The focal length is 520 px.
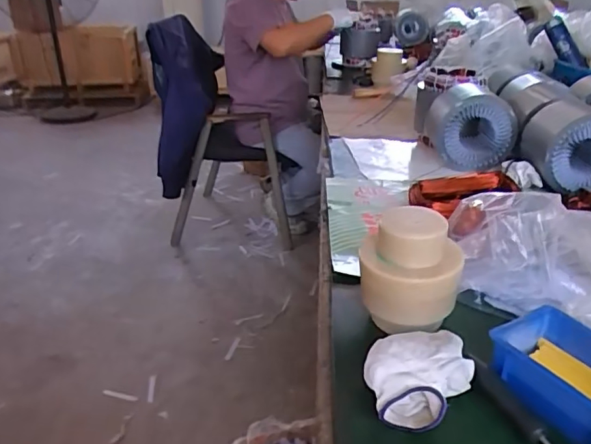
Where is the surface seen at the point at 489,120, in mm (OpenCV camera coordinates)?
(409, -214, 1073)

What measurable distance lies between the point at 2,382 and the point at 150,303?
0.56 m

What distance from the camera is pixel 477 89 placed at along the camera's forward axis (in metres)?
1.17

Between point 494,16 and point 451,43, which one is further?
point 494,16

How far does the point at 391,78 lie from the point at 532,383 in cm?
158.1

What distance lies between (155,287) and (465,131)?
1.52 m

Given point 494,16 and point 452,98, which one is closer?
point 452,98

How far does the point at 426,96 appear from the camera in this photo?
1243 mm

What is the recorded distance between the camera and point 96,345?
5.865ft

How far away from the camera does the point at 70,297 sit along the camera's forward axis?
2222 mm

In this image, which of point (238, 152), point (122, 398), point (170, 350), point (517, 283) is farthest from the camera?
point (238, 152)

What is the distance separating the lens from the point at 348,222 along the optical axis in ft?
2.78

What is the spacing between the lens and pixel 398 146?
1323mm

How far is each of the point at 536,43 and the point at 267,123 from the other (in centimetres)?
118.7

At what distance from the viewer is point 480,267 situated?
629 millimetres

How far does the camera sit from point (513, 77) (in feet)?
4.40

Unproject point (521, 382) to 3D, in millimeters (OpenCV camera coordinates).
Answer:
(215, 153, 487)

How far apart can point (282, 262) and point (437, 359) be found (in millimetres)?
1825

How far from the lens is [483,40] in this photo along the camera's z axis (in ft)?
5.40

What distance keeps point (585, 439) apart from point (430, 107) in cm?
89.4

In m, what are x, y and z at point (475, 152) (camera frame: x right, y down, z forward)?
(0.389, -0.151, 1.101)

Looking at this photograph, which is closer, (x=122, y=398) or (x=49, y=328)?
(x=122, y=398)

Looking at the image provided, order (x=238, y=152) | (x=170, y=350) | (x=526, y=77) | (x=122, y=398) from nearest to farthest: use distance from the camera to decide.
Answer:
(x=526, y=77), (x=122, y=398), (x=170, y=350), (x=238, y=152)
